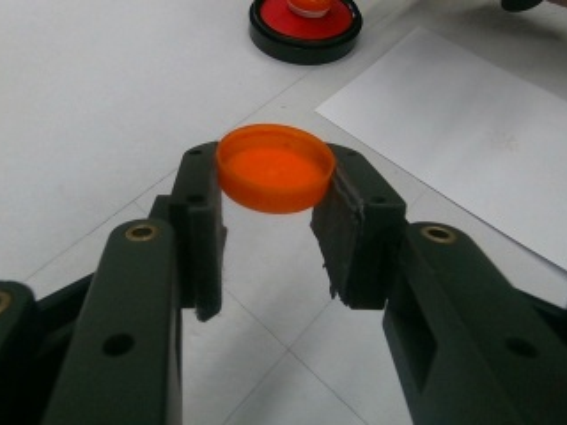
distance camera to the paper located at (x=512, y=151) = 19 cm.
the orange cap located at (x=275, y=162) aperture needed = 3 cm.
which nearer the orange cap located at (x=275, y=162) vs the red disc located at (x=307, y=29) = The orange cap.
